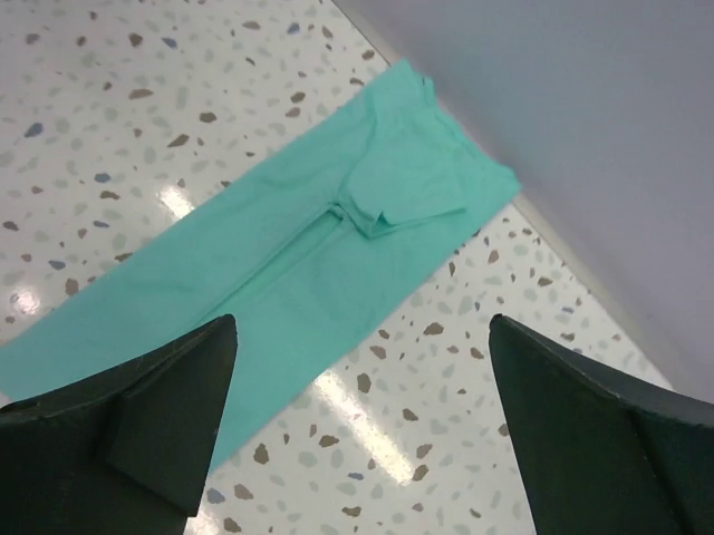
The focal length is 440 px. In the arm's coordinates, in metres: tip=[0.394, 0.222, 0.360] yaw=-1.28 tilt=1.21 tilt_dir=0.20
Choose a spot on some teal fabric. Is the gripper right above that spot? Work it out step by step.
Teal fabric: pixel (308, 250)
Spot straight below the gripper: (288, 389)
Error right in the image ≈ 0.013 m
Error up in the image ≈ 0.154 m
Image right, in the arm's axes = (cos(yaw), sin(yaw)) = (cos(-1.28), sin(-1.28)) = (0.287, -0.958)
Image up, in the arm's axes = (-sin(yaw), cos(yaw)) = (0.958, 0.287)
Move = error right × image right + error up × image up = 0.013 × (0.287, -0.958) + 0.154 × (0.958, 0.287) = (0.151, 0.032) m
Goal = tip + move = (0.394, 0.222) + (0.151, 0.032) = (0.545, 0.254) m
Length of the move = √(0.151² + 0.032²) = 0.154 m
Lined up (within 0.02 m)? 0.154 ≥ 0.02, so no
